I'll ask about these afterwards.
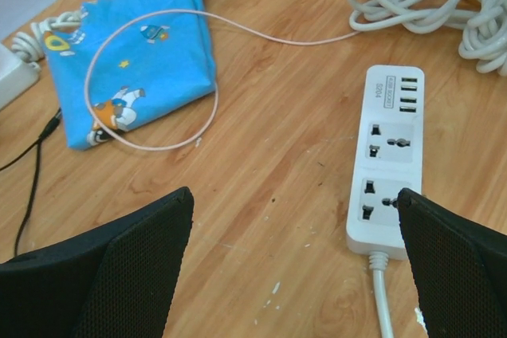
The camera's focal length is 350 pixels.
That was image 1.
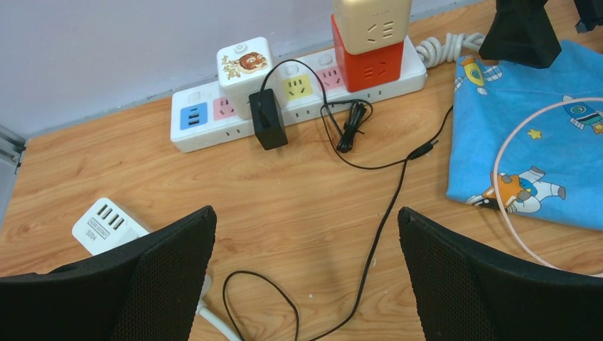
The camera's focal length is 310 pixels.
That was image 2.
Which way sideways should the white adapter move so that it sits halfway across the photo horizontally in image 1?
right
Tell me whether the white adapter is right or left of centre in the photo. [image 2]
left
